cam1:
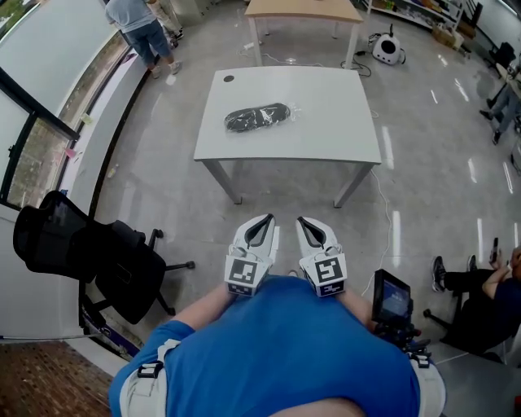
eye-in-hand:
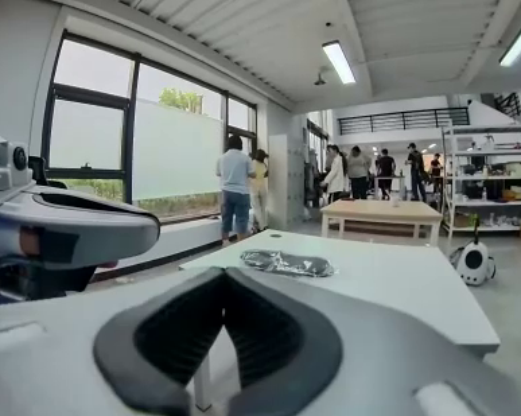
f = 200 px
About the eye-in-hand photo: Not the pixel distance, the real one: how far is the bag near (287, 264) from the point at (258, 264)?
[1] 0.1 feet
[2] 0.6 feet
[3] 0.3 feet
[3] 0.3 feet
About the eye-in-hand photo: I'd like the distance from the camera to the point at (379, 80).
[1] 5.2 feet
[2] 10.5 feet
[2] 10.5 feet
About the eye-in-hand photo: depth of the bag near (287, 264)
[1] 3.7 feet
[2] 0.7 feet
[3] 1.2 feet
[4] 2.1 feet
[4] 2.1 feet
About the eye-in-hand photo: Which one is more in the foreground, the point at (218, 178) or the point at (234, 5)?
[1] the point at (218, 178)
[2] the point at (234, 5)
[2] the point at (234, 5)
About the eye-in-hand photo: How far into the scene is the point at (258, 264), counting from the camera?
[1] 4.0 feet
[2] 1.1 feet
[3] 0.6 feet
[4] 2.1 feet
[4] 2.1 feet
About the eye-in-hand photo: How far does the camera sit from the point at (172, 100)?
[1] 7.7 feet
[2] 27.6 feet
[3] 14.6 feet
[1] 7.7 feet
